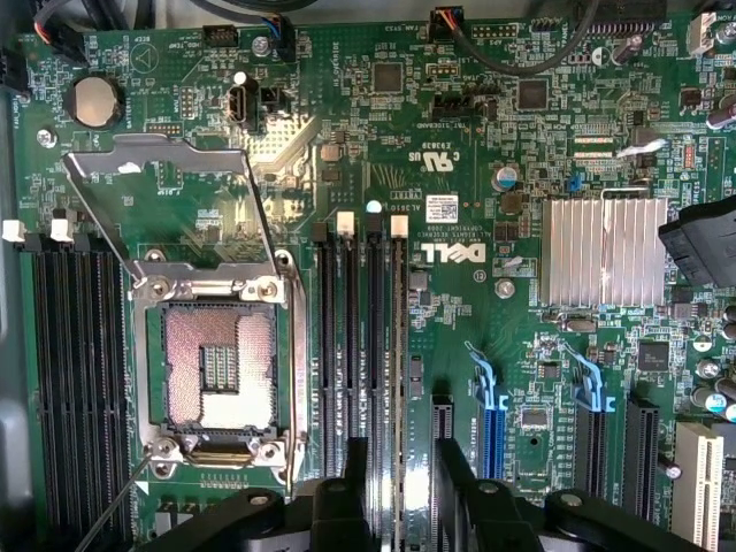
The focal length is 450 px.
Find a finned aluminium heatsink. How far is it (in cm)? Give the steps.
Location: (602, 246)
Edge pixels: (603, 199), (603, 304)
Apparent size = 304 - 199 = 105 px
Real size ≈ 4.1 cm
Distance = focal length * real size / apparent size = 450 * 4.1 / 105 = 17.6 cm
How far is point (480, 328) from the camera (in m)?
0.191
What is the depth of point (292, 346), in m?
0.195
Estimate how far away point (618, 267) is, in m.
0.174
